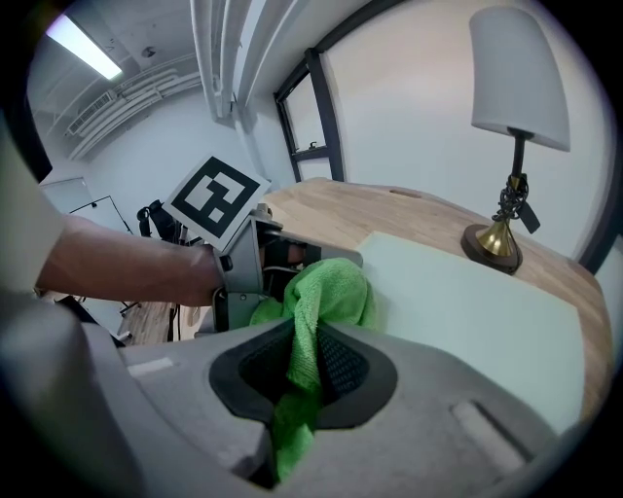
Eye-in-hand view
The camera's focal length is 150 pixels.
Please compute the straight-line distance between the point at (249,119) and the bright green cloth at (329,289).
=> ~2711 millimeters
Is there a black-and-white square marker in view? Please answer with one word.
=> Yes
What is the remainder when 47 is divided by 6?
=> The remainder is 5
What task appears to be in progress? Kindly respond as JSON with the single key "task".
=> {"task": "handling a cloth with grippers at a table"}
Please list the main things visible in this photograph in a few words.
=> Lamp, cloth, table, pale mat, grippers, square marker, arm
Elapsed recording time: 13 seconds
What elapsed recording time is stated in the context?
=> 13 seconds
